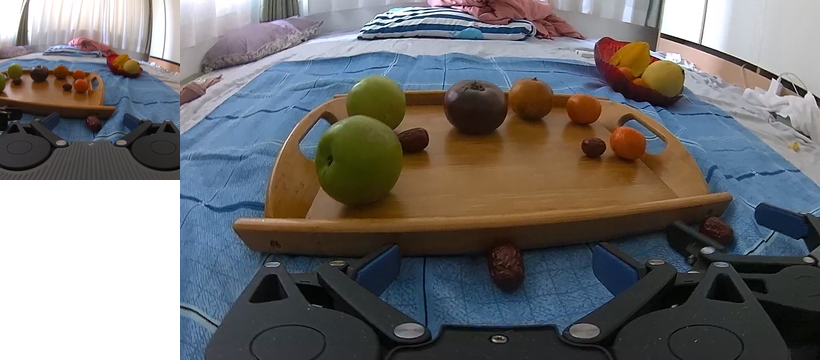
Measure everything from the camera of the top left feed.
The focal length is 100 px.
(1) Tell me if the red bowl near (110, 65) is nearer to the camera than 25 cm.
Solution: Nope.
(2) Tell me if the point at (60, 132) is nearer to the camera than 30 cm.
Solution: Yep.
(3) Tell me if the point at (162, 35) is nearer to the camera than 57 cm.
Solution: Nope.
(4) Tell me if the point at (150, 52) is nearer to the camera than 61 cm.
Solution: Nope.
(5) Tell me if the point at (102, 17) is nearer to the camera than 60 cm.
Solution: Nope.
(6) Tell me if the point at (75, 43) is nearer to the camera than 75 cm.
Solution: Nope.
